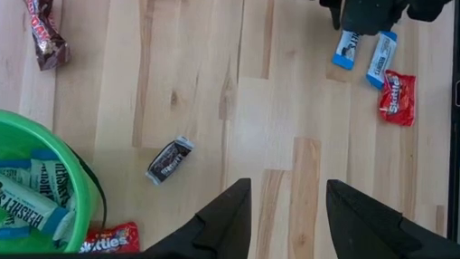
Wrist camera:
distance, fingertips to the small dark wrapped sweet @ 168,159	12 in
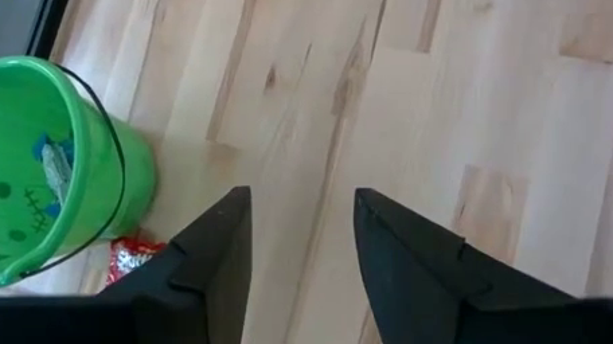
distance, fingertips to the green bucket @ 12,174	15 in
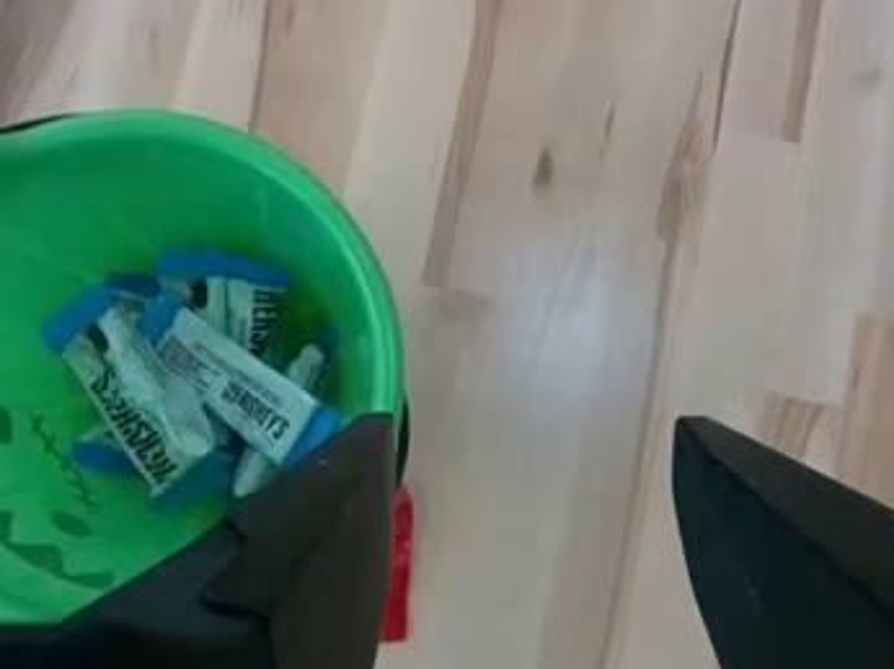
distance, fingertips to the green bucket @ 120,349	10 in
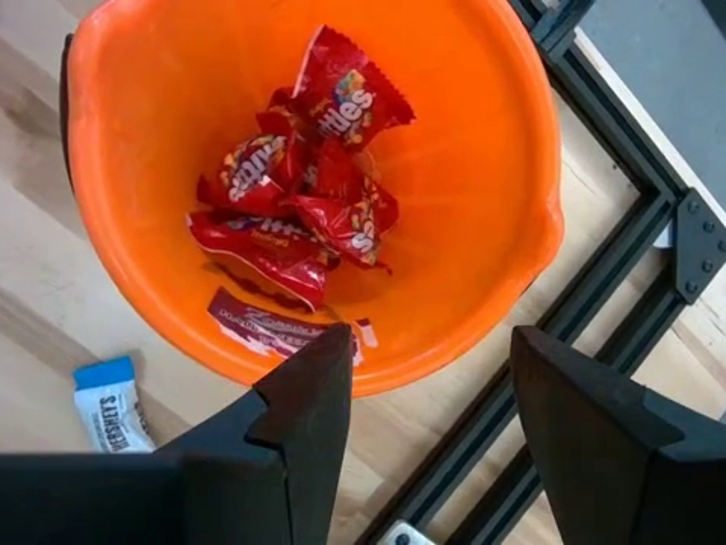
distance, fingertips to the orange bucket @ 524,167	4 in
